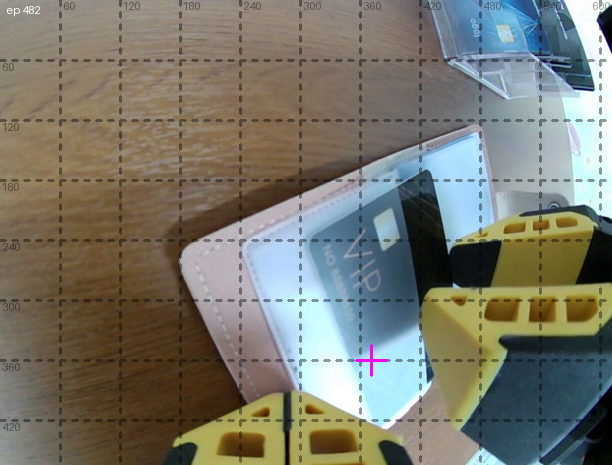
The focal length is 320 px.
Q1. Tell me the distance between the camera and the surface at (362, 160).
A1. approx. 9.9 cm

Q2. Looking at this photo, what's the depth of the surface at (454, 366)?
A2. approx. 7.3 cm

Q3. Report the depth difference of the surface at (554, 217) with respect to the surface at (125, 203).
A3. approx. 2.4 cm

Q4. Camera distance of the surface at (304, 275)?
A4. approx. 9.0 cm

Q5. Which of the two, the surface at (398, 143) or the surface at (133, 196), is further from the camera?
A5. the surface at (398, 143)

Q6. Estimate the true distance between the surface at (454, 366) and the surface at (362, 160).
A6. approx. 6.8 cm

